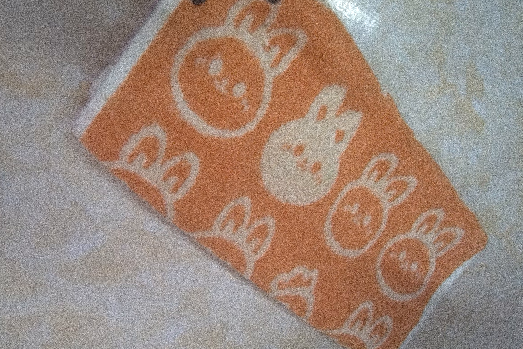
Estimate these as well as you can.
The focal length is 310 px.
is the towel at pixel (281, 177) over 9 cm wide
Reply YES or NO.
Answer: YES.
